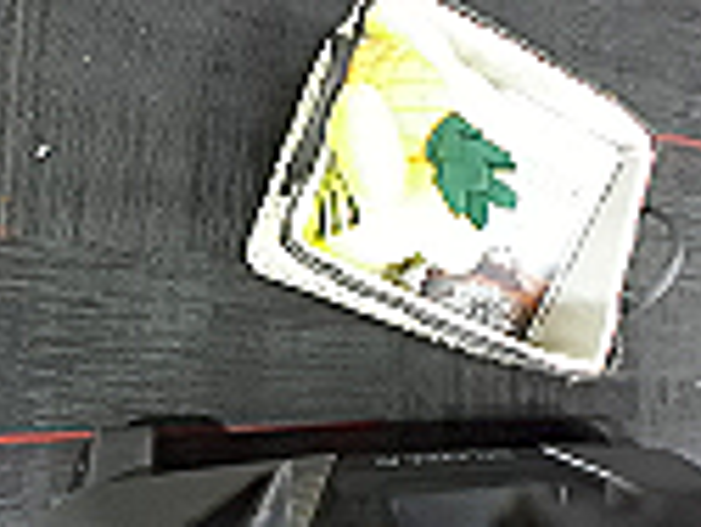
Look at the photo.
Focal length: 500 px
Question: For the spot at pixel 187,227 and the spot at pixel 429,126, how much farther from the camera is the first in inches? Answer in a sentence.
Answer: The gap is 7.0 inches.

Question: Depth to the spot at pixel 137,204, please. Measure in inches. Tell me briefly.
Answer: Close to 21.4 inches.

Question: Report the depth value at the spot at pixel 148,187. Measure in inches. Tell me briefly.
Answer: About 21.6 inches from the camera.

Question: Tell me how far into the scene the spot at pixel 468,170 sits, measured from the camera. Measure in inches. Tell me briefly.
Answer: Depth: 14.6 inches.

